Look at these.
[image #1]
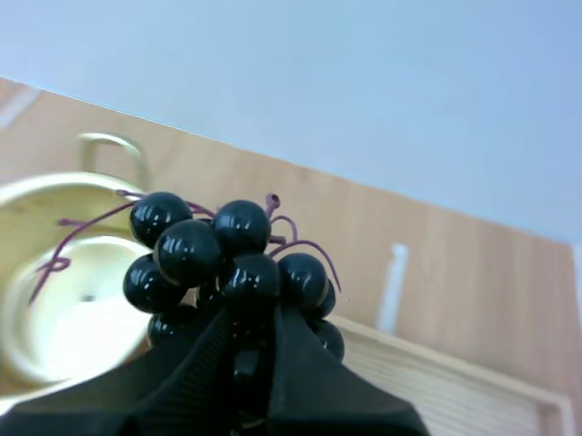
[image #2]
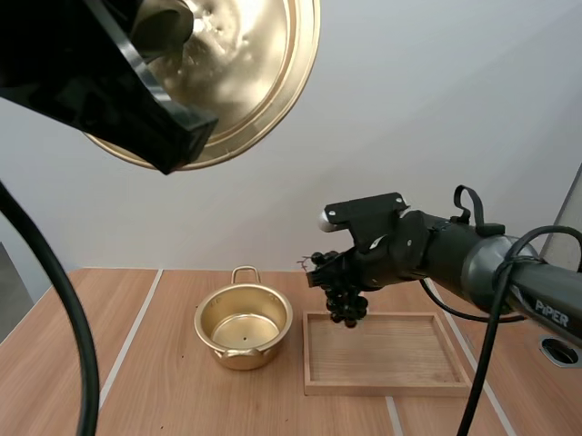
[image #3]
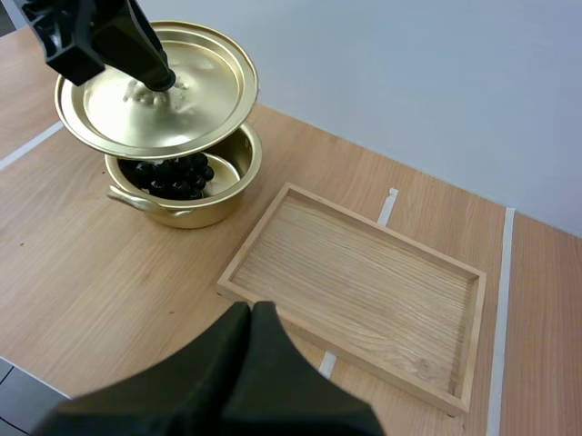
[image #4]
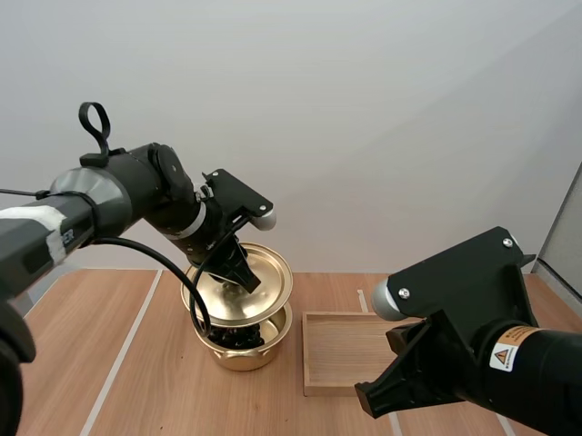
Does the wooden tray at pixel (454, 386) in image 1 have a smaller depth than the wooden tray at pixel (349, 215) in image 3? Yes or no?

Yes.

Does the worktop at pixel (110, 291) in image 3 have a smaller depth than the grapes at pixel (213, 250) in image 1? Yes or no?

No.

